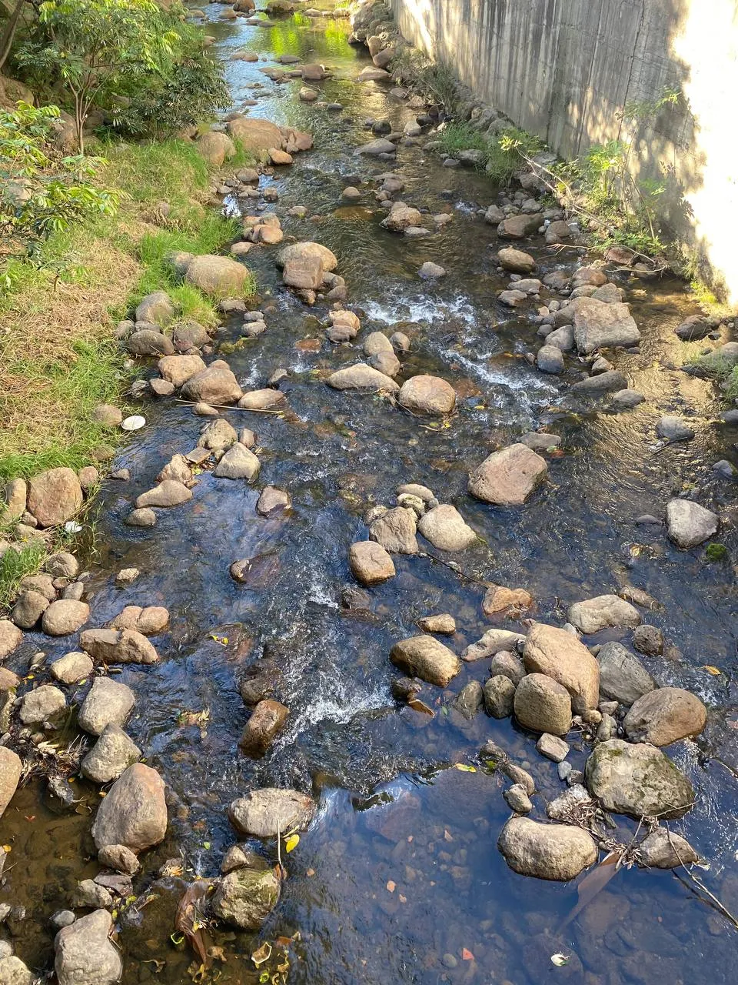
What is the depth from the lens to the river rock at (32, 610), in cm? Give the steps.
Edge pixels: (39, 592), (18, 627)
Actual size parallel to the image plane ≈ 27.4 cm
Size in pixels = √((39 − 18)² + (627 − 592)²) = 41 px
Focal length ≈ 730 px
Depth = focal length × actual size / size in pixels = 730 × 27.4 / 41 = 487.9 cm
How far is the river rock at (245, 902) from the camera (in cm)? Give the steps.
Edge pixels: (211, 898), (278, 898)
Actual size parallel to the image plane ≈ 31.9 cm
Size in pixels = 278 − 211 = 67 px
Depth = focal length × actual size / size in pixels = 730 × 31.9 / 67 = 347.6 cm
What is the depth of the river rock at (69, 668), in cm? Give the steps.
Edge pixels: (49, 668), (93, 668)
Actual size parallel to the image plane ≈ 27.3 cm
Size in pixels = 93 − 49 = 44 px
Depth = focal length × actual size / size in pixels = 730 × 27.3 / 44 = 452.9 cm
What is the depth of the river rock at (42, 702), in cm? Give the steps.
Edge pixels: (20, 706), (66, 705)
Actual size parallel to the image plane ≈ 27.4 cm
Size in pixels = √((66 − 20)² + (706 − 705)²) = 46 px
Depth = focal length × actual size / size in pixels = 730 × 27.4 / 46 = 434.8 cm
